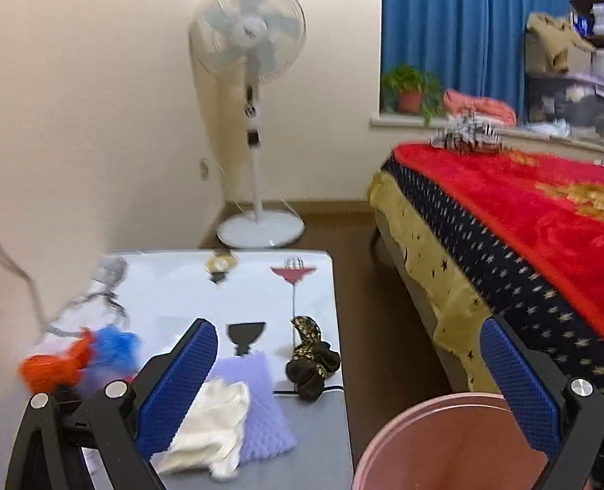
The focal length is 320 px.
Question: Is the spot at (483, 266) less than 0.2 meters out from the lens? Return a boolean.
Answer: false

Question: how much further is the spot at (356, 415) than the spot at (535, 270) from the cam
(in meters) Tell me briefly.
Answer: Approximately 0.359 meters.

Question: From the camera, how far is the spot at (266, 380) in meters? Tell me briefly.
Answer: 0.338 meters, roughly.

